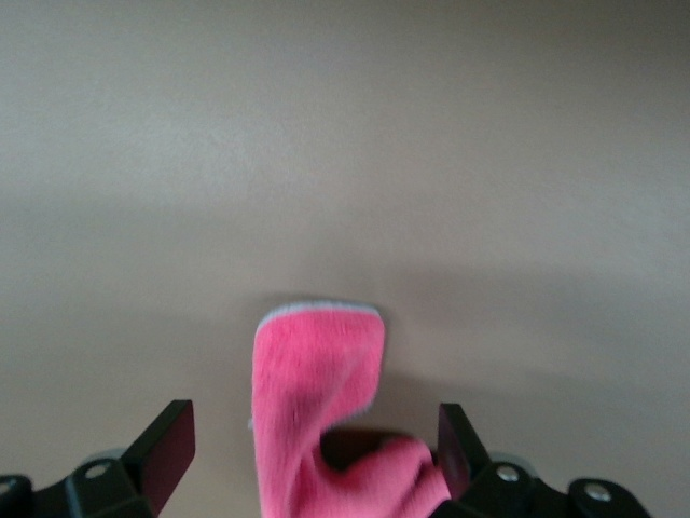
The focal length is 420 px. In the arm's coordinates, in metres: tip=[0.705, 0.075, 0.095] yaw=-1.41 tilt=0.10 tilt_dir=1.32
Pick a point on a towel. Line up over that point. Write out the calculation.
Towel: pixel (317, 350)
Where the gripper would land: (334, 372)
Error right in the image ≈ -0.008 m
Error up in the image ≈ 0.012 m
Image right, in the arm's axes = (cos(yaw), sin(yaw)) = (cos(-1.41), sin(-1.41)) = (0.160, -0.987)
Image up, in the arm's axes = (-sin(yaw), cos(yaw)) = (0.987, 0.160)
Move = error right × image right + error up × image up = -0.008 × (0.160, -0.987) + 0.012 × (0.987, 0.160) = (0.011, 0.010) m
Goal = tip + move = (0.705, 0.075) + (0.011, 0.010) = (0.716, 0.085) m
Distance to move = √(0.011² + 0.010²) = 0.015 m
Already lined up (within 0.02 m)? 0.015 < 0.02, so yes
